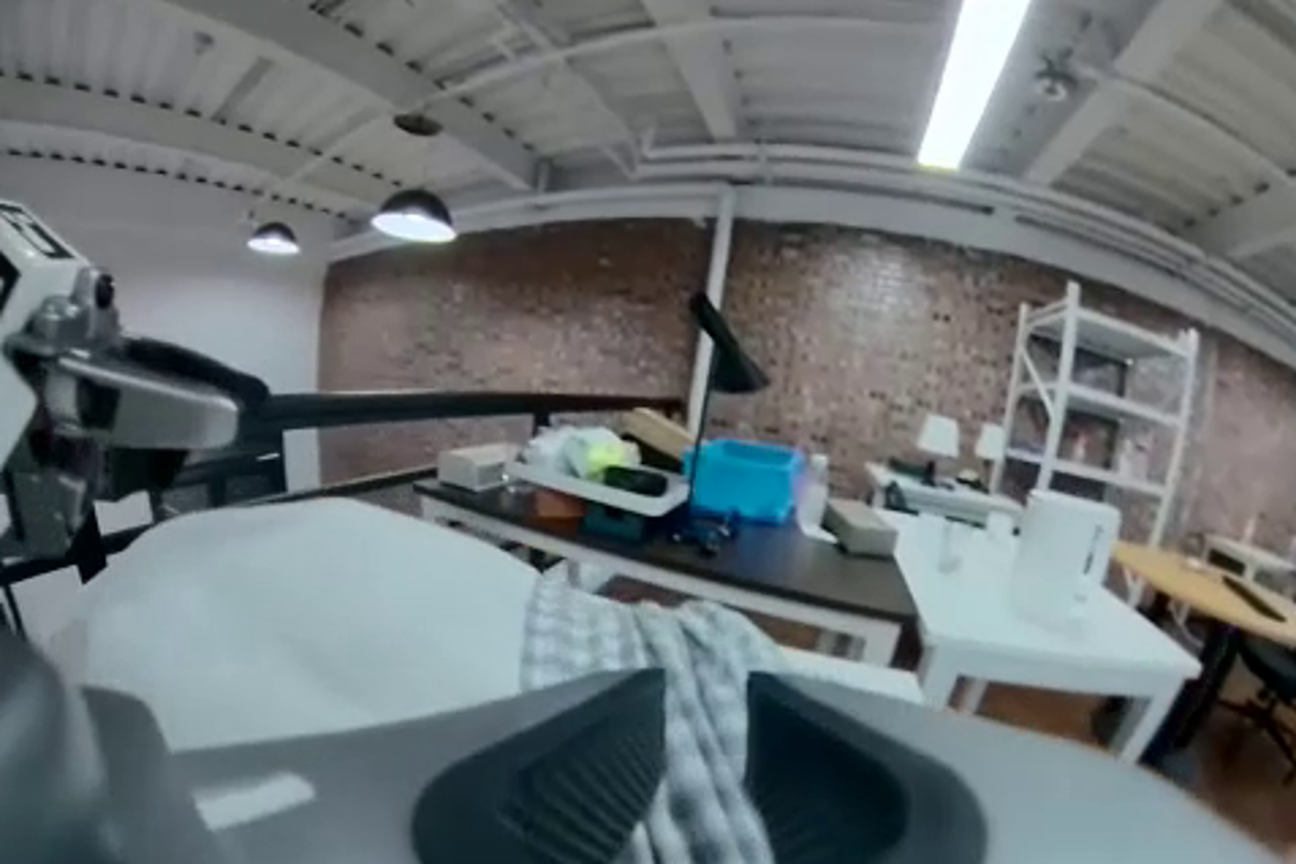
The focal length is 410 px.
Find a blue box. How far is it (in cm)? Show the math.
Location: (740, 476)
Edge pixels: (697, 472), (797, 488)
Apparent size = √((797 − 697)² + (488 − 472)²) = 101 px
Real size ≈ 26.6 cm
Distance = focal length × real size / apparent size = 410 × 26.6 / 101 = 108.0 cm
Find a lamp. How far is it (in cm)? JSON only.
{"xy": [414, 216], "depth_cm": 187.9}
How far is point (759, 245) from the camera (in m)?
2.724
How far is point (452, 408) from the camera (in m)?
1.110
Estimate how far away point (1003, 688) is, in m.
1.474
